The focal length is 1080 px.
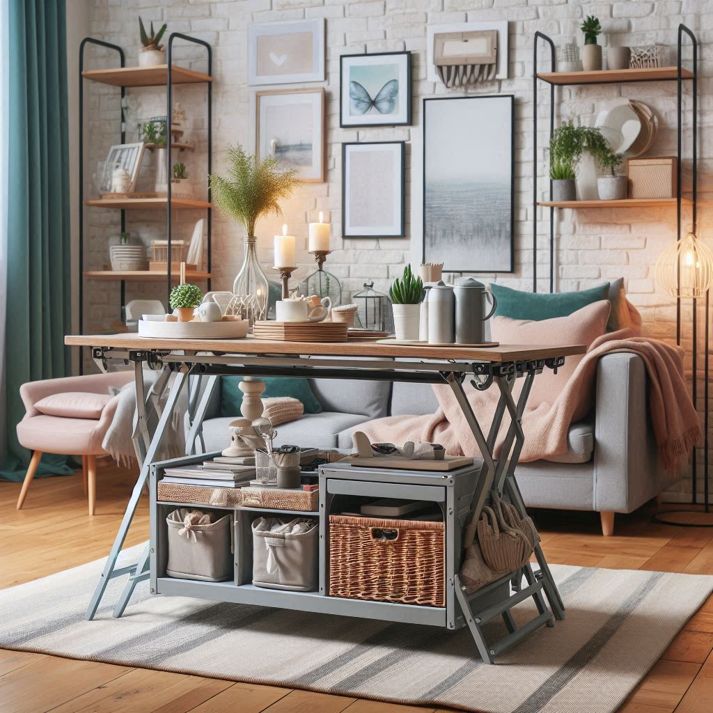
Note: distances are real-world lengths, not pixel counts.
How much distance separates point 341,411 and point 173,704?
2464 millimetres

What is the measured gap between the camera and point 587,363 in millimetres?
3768

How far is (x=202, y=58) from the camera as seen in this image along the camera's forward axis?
5355mm

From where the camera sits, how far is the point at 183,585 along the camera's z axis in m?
2.74

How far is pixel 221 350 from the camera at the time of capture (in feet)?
8.45

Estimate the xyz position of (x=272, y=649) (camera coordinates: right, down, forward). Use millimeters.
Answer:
(-198, 691, 2557)

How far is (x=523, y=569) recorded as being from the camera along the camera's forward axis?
2832 millimetres

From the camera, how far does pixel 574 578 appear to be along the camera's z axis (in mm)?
3240

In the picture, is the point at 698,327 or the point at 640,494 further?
the point at 698,327

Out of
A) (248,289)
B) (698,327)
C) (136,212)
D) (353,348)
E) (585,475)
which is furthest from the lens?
(136,212)

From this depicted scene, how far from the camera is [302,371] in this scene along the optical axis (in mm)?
2904

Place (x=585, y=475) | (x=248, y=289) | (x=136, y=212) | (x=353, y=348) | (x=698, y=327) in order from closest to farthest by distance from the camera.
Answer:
(x=353, y=348) → (x=248, y=289) → (x=585, y=475) → (x=698, y=327) → (x=136, y=212)

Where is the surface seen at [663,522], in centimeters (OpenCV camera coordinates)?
(118, 64, 417)

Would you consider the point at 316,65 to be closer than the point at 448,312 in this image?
No

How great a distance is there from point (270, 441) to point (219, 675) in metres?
0.62

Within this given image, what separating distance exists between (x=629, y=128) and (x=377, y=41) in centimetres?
125

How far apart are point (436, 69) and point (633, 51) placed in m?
0.88

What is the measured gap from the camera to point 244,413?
9.87ft

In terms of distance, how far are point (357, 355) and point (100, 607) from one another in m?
1.07

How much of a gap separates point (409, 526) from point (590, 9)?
3.03 metres

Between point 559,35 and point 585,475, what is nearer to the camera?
point 585,475

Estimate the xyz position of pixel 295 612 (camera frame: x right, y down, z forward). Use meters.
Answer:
(-0.16, 0.68, 2.87)

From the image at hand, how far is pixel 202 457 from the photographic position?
2.97 meters
